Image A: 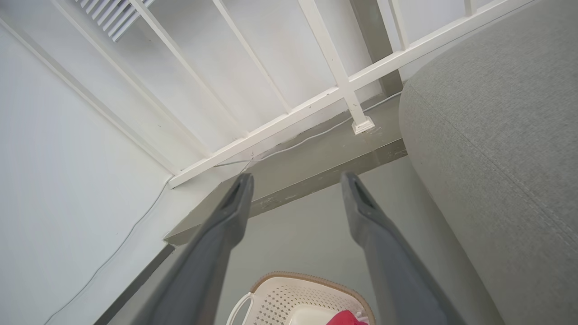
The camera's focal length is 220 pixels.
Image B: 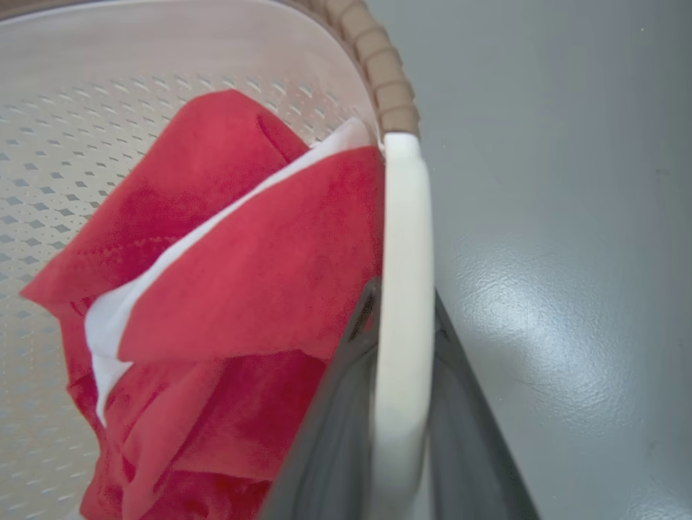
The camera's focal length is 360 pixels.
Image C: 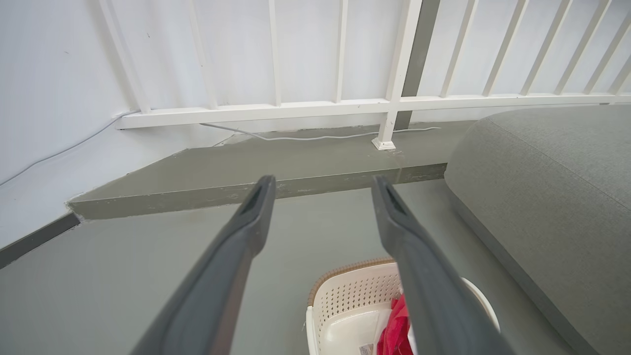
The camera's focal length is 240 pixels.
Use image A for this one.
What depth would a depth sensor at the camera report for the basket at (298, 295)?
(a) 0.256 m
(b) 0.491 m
b
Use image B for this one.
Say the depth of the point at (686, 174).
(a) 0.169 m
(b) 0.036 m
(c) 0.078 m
a
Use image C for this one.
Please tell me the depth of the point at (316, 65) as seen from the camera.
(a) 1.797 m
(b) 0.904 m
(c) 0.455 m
b
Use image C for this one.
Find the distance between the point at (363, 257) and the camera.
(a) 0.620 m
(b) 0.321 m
a
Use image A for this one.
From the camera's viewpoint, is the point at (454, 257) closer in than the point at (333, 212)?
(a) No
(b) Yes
b
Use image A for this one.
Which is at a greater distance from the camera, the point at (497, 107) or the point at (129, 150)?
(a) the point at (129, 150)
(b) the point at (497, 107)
a
